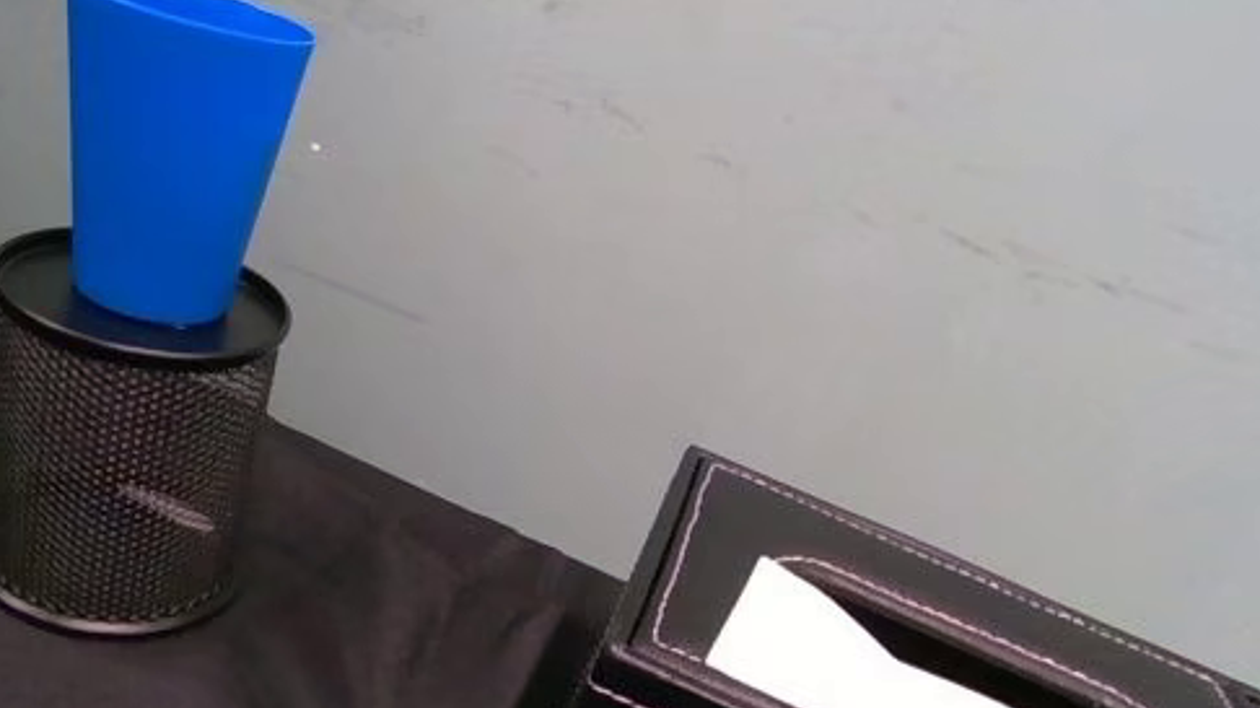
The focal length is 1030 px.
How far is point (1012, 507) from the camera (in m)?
0.665
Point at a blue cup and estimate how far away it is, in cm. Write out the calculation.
Position in the image: (185, 76)
Endpoints: (71, 122), (266, 183)
Size in the image = √((266 − 71)² + (183 − 122)²) = 204 px
True size ≈ 5.1 cm
Depth = focal length × true size / size in the image = 1030 × 5.1 / 204 = 25.8 cm
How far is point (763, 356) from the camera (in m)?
0.674
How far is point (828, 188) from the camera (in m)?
0.622
